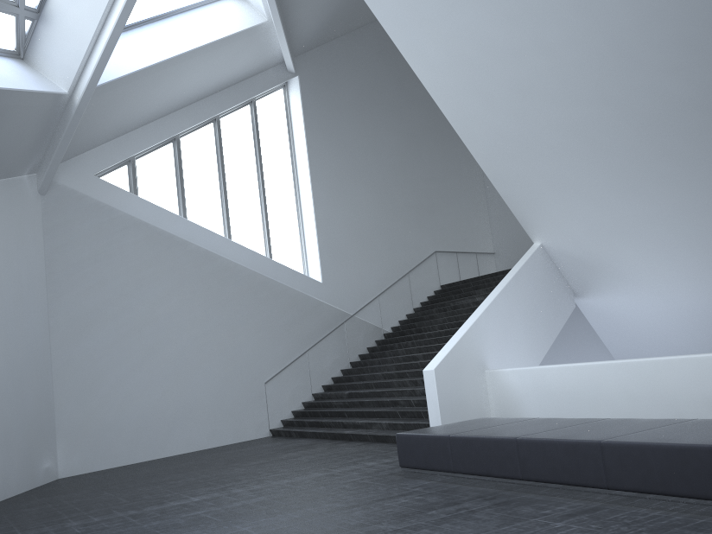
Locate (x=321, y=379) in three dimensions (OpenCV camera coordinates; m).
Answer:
(-0.91, 2.93, 20.00)

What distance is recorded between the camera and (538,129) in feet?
45.1

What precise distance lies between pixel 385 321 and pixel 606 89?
11.7 metres

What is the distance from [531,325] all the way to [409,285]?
714 cm

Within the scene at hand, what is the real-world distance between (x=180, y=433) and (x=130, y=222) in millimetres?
4723

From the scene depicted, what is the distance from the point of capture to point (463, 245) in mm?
25677

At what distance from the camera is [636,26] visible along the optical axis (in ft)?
33.7

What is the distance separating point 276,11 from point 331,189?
222 inches

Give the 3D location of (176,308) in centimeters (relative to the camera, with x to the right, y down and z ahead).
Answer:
(-403, 92, 1720)

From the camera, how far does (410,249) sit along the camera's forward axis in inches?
930

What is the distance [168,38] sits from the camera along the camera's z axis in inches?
641

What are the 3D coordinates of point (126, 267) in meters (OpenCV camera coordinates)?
(-4.94, 0.01, 16.45)

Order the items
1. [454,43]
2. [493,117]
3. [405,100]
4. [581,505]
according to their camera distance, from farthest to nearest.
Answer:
[405,100], [493,117], [454,43], [581,505]

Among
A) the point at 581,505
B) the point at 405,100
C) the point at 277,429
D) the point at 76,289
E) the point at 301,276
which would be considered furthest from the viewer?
the point at 405,100

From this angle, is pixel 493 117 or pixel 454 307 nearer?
pixel 493 117

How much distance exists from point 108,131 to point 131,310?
386 cm

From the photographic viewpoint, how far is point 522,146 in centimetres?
1456

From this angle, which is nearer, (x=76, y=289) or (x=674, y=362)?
(x=674, y=362)

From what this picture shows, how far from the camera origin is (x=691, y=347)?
58.6 feet

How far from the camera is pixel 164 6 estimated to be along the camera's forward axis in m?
16.4

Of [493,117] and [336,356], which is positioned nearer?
[493,117]

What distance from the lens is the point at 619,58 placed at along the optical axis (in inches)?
433

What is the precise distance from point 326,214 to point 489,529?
15.1 metres
